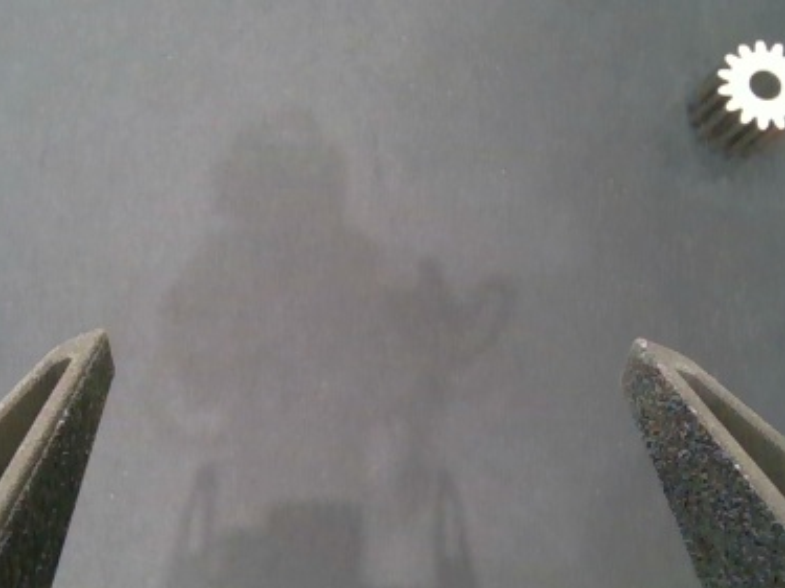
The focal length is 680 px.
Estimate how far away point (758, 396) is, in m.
0.306
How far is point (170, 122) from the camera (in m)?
0.320
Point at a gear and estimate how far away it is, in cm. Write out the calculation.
Location: (756, 93)
Opposite edges: (724, 60), (776, 133)
Size in pixels = √((776 − 724)² + (133 − 60)²) = 90 px
True size ≈ 4.0 cm
Depth = focal length × true size ÷ size in pixels = 680 × 4.0 ÷ 90 = 30.2 cm
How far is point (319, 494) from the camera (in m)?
0.295
